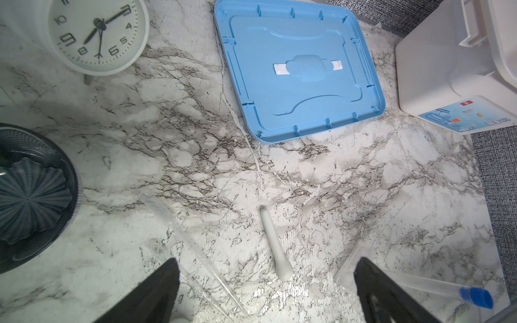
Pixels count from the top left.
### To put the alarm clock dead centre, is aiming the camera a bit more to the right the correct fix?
No.

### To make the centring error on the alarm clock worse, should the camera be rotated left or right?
Right.

